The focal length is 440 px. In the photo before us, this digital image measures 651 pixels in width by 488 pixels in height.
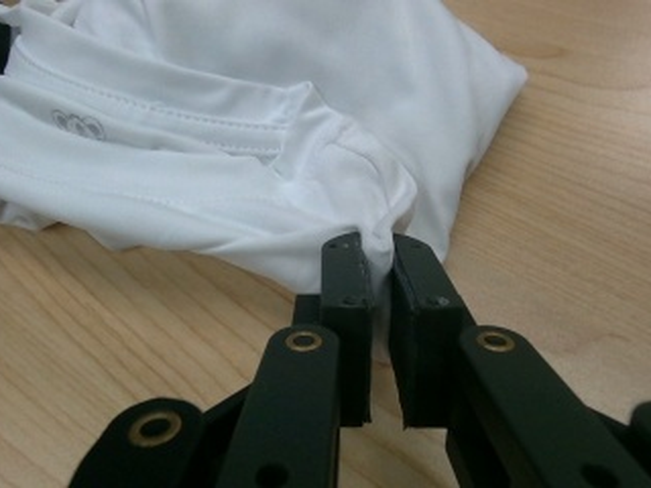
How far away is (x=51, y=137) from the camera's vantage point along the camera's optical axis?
116mm

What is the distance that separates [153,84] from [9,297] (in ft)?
0.278

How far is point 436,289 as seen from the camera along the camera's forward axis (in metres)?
0.077

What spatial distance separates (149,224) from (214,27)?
0.266 ft

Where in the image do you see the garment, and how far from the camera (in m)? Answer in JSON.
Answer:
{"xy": [243, 112], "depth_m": 0.129}

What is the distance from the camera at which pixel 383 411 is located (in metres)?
0.110

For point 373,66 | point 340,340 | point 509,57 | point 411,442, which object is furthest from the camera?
point 509,57

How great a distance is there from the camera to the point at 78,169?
0.111 meters

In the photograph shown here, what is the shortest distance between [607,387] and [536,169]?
0.222 ft

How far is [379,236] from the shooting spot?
96 millimetres

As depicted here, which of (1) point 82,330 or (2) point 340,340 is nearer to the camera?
(2) point 340,340

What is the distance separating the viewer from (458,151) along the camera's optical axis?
11.8 cm

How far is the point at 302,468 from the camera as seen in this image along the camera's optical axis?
4.7cm

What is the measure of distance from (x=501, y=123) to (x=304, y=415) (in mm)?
130

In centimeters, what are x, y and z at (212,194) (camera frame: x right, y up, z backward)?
(-2.7, 1.2, -10.6)

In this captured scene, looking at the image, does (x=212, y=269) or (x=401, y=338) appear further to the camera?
(x=212, y=269)

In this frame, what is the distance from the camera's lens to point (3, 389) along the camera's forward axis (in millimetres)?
131

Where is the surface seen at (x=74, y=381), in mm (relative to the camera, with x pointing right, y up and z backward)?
(-72, -40, -129)
